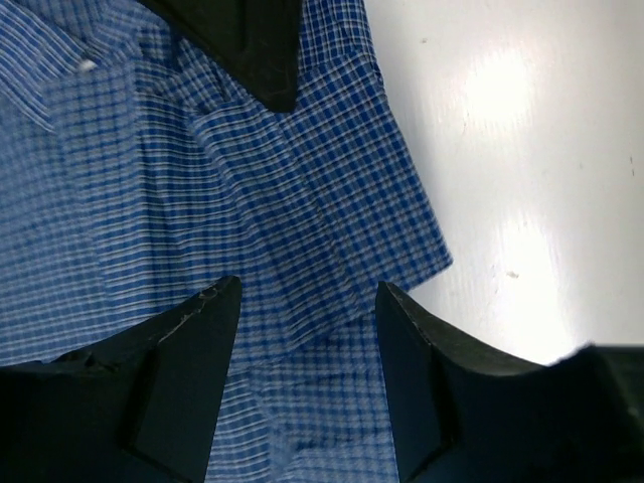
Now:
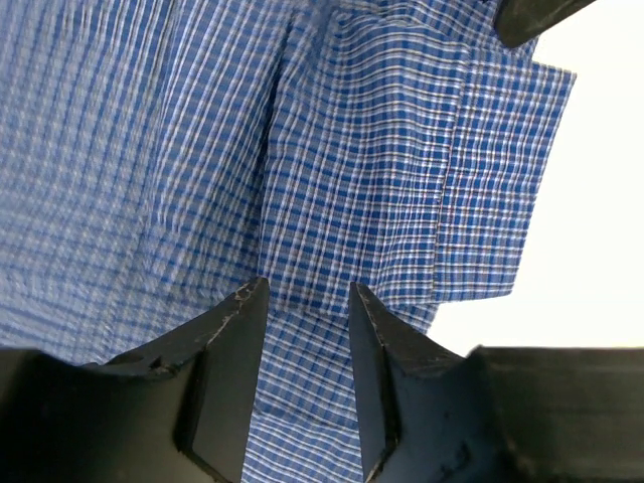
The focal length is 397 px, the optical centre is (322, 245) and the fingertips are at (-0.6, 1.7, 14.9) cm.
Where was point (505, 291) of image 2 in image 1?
[439, 267]
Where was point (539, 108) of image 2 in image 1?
[362, 115]
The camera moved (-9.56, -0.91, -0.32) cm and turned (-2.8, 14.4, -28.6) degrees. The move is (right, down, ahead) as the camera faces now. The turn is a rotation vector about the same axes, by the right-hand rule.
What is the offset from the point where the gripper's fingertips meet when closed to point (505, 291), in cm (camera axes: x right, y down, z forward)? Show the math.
In image 1: (439, 267)
Lens distortion: small
Without the rotation = (439, 267) rotated by (2.8, -14.4, 28.6) degrees = (321, 275)
Shift in x = 321 - 505 = -184 px
Pixels from centre = 321 - 322 = -1 px
Depth = (focal length * move right - pixels from centre * move ahead) / shift = (397 * (-9.56) - (-1) * (-0.32)) / (-184) = (-3795.32 - 0.32) / (-184) = -3795.64 / (-184) = 20.6 cm
Right of the camera ~ 9.7 cm
Down from the camera ~ 2.4 cm
Offset = (right, down, depth) - fingertips = (9.7, 2.4, 20.6) - (-0.6, 1.7, 14.9) = (10.3, 0.7, 5.7) cm
If I closed now, would that point be between the fingertips? no
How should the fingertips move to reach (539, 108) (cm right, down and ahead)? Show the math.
In image 1: (362, 115)
Lens distortion: small
Without the rotation = (362, 115) rotated by (2.8, -14.4, 28.6) degrees = (328, 107)
Shift in x = 328 - 539 = -211 px
Pixels from centre = 328 - 322 = 6 px
Depth = (focal length * move right - pixels from centre * move ahead) / shift = (397 * (-9.56) - 6 * (-0.32)) / (-211) = (-3795.32 - (-1.92)) / (-211) = -3793.4 / (-211) = 18.0 cm
Right of the camera ~ 10.0 cm
Down from the camera ~ -6.3 cm
Offset = (right, down, depth) - fingertips = (10.0, -6.3, 18.0) - (-0.6, 1.7, 14.9) = (10.6, -8.0, 3.1) cm
If I closed now, would that point be between the fingertips? no
